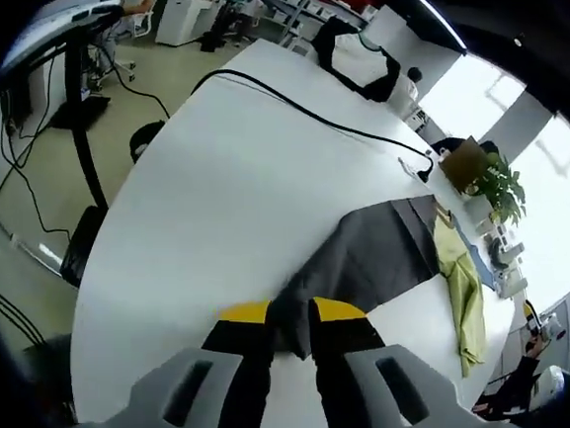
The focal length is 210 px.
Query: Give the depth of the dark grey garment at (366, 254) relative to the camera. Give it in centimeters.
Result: Roughly 18.8 centimeters from the viewpoint.
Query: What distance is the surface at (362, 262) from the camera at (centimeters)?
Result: Its depth is about 17.8 centimeters.
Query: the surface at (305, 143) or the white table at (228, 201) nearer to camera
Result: Pretty sure it's the white table at (228, 201).
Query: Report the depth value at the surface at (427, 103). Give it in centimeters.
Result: 283.8 centimeters.
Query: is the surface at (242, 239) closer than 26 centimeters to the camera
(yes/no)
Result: Yes.
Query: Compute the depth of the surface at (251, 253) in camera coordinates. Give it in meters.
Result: Its depth is about 0.148 meters.
